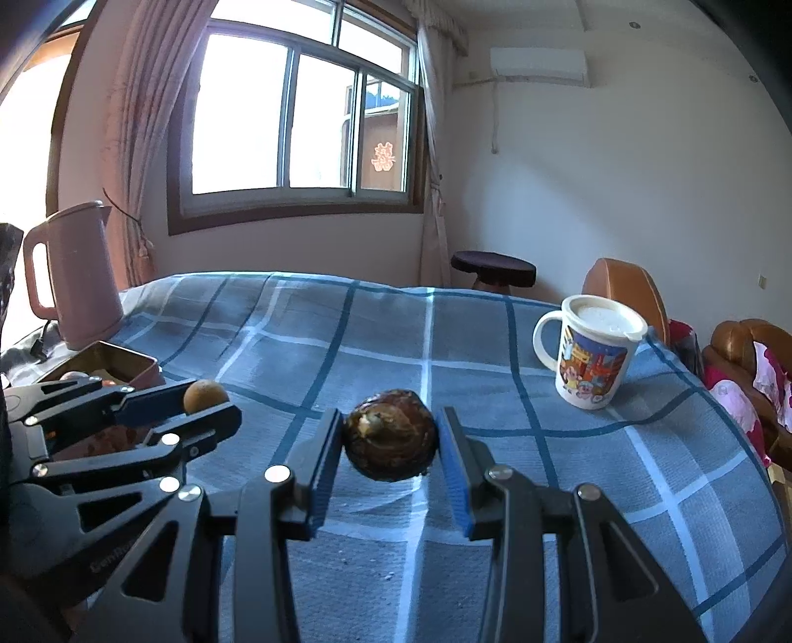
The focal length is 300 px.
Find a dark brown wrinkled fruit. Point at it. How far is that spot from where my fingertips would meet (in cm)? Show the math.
Where the fingertips would meet: at (389, 421), depth ~ 12.9 cm
Dark brown wrinkled fruit: at (390, 434), depth ~ 10.6 cm
Forward = object depth - fingertip depth = 10.6 - 12.9 = -2.3 cm
Right of the fingertips ~ 0.0 cm
Down from the fingertips ~ -0.2 cm
Total distance = sqrt(forward**2 + right**2 + down**2) = sqrt((-2.3)**2 + 0.0**2 + (-0.2)**2) = 2.3 cm
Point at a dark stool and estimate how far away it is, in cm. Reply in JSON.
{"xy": [493, 267], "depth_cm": 185.7}
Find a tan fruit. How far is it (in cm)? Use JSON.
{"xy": [206, 394], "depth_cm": 13.1}
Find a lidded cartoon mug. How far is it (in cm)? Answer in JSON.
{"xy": [592, 351], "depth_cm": 22.9}
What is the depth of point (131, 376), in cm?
24.4
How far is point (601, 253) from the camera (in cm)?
177.2
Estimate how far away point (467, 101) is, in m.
1.919
